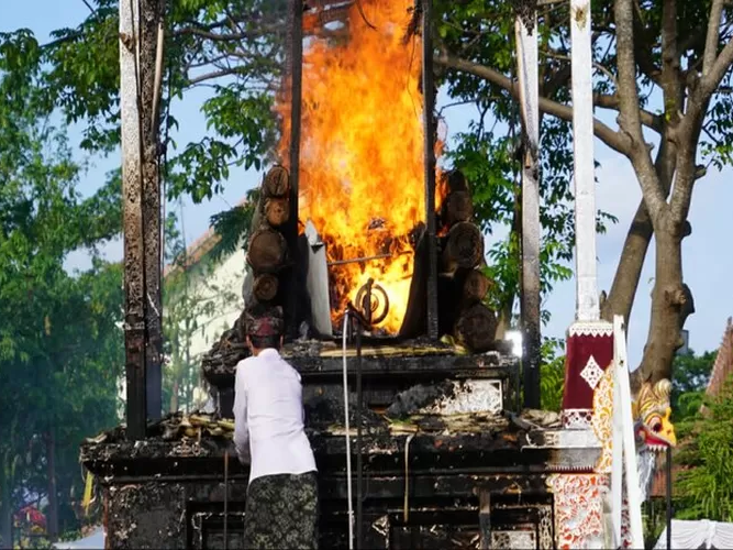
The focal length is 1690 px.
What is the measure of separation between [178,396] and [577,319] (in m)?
42.7

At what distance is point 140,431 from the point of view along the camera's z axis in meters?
11.7

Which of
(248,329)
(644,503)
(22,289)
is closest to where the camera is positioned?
(248,329)

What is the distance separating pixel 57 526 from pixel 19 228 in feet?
37.9

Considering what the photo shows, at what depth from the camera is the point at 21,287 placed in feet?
148

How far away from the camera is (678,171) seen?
21142mm

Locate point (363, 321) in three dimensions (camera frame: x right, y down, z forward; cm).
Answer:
(-3, 38, 1373)

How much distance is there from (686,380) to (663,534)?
29527mm

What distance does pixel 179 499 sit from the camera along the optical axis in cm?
1166

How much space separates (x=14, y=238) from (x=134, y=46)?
108 ft

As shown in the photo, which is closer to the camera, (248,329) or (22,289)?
(248,329)

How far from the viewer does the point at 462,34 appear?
2418cm

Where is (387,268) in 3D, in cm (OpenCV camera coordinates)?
(18, -5, 1427)

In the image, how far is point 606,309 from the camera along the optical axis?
22.0 meters

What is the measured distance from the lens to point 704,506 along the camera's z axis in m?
24.7

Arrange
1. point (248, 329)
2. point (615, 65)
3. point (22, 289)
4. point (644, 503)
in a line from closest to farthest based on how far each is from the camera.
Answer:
1. point (248, 329)
2. point (644, 503)
3. point (615, 65)
4. point (22, 289)

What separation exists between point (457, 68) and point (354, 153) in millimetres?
8825

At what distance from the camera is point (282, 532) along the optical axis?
35.6 ft

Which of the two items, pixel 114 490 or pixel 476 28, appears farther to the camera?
pixel 476 28

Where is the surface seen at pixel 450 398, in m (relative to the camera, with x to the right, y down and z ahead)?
(0.64, 0.94, 12.83)

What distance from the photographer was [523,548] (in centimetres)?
1170

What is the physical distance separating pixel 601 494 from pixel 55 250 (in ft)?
122

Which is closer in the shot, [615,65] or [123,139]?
[123,139]
